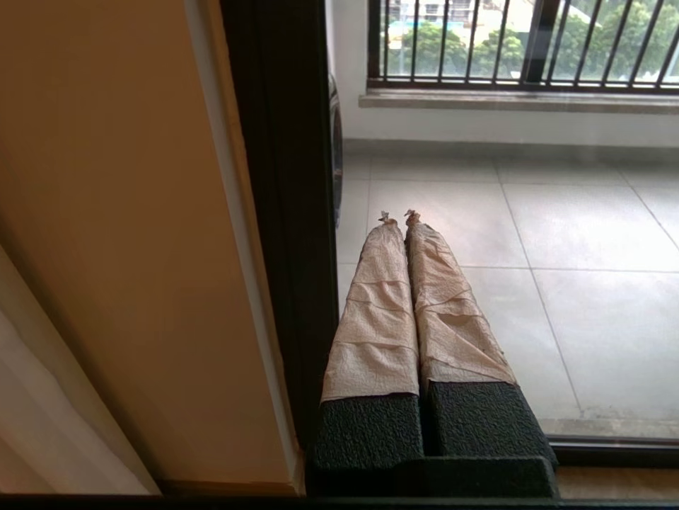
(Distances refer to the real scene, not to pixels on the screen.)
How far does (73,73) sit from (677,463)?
4.577ft

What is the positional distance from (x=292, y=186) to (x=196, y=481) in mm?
693

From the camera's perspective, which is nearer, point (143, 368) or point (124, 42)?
point (124, 42)

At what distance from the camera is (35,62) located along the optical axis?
16.98 inches

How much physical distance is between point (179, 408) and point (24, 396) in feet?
0.813

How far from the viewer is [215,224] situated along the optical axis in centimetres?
53.9

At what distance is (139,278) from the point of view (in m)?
0.601

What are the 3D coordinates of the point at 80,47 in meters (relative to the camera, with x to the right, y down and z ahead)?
(-0.226, -0.182, 0.419)

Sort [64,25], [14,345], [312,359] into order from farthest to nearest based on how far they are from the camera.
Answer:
1. [312,359]
2. [14,345]
3. [64,25]

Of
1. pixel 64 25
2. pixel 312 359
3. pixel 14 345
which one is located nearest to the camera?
pixel 64 25

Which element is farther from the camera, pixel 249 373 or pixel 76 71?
pixel 249 373

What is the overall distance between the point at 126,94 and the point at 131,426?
2.001 ft

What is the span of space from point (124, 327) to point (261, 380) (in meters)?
0.214

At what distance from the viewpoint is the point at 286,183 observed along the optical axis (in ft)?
1.979

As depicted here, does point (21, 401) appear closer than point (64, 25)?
No

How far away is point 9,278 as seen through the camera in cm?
55.1

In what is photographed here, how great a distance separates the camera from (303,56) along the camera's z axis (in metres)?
0.499

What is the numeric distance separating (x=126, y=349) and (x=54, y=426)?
129mm

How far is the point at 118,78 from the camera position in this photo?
435 mm

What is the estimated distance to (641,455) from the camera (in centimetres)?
105.3

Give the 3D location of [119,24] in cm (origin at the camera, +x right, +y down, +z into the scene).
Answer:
(-18.5, -19.5, 40.4)

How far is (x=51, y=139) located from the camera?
48.1 centimetres

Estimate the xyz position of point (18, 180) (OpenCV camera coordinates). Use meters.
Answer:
(-0.343, -0.080, 0.516)
